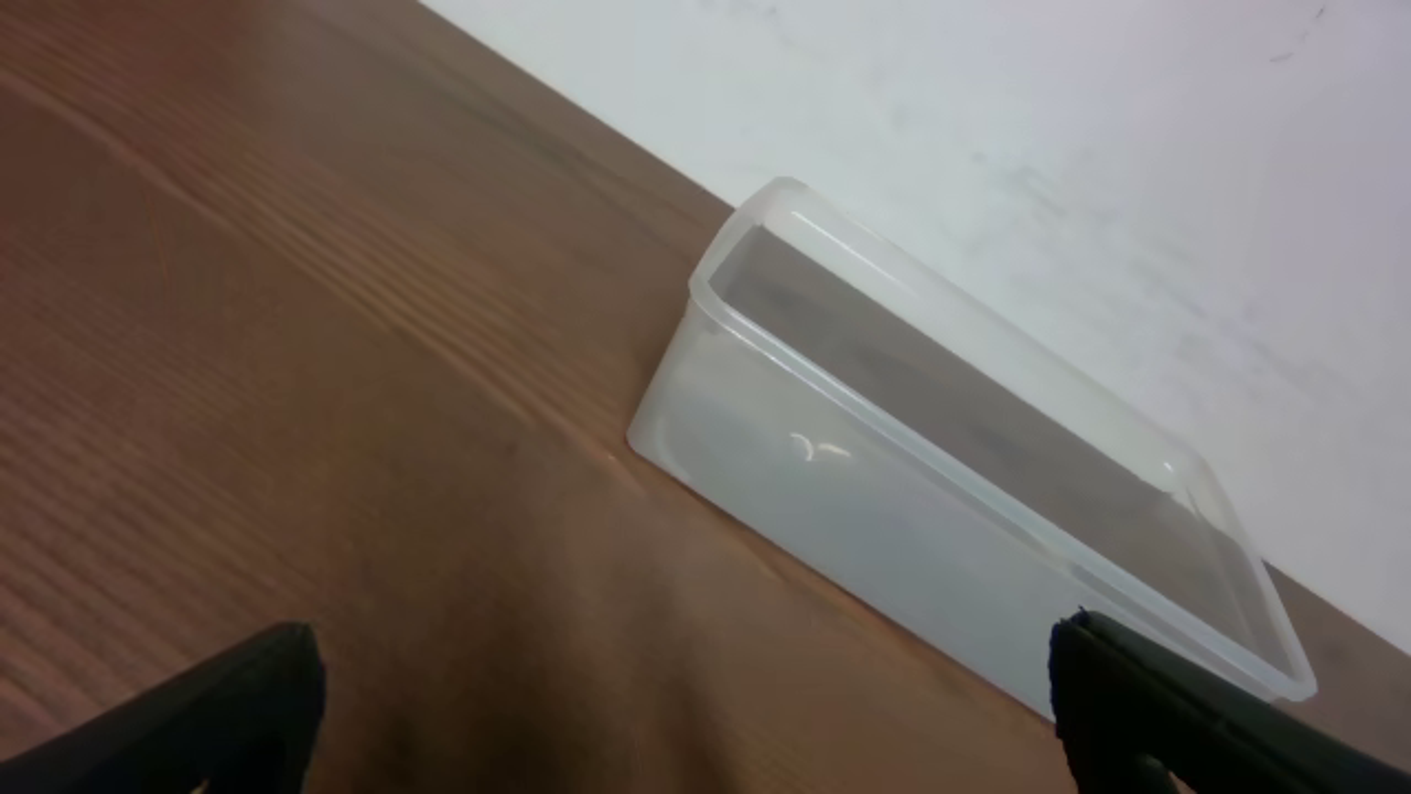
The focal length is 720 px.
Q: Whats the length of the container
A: 29.5 cm.
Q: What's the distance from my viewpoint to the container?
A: 27.8 cm.
